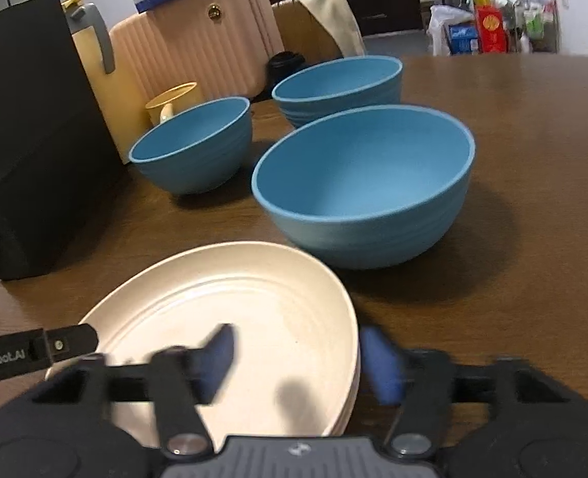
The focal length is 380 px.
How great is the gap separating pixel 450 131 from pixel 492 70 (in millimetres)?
374

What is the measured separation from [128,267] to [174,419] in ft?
1.093

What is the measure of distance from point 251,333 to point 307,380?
4.9 cm

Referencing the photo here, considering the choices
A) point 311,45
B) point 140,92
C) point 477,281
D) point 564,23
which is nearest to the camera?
point 477,281

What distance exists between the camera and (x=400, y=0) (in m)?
3.954

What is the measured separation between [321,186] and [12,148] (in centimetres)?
38.3

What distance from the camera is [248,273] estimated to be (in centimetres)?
23.6

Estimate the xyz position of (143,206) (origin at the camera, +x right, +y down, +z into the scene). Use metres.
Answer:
(-0.193, -0.042, 0.460)

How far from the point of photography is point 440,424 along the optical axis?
6.0 centimetres

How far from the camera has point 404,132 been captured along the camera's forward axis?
29.2 centimetres

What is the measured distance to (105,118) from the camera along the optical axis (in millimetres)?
548

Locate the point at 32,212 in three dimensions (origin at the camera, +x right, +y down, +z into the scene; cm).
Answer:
(-33.3, -3.4, 40.1)

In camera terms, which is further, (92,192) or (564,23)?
(564,23)

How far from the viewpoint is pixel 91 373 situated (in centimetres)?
7.7

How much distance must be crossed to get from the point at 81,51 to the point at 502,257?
0.617m

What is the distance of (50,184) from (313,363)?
0.441 metres

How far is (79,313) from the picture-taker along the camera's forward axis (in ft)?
1.068

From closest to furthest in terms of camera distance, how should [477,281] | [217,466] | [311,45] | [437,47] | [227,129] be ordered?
[217,466]
[477,281]
[227,129]
[311,45]
[437,47]

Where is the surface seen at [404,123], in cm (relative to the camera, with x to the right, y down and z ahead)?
(8.9, -9.3, 28.8)

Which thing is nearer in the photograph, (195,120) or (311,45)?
(195,120)

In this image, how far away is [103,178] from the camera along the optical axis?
54.4 cm

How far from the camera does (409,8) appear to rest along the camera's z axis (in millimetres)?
3988
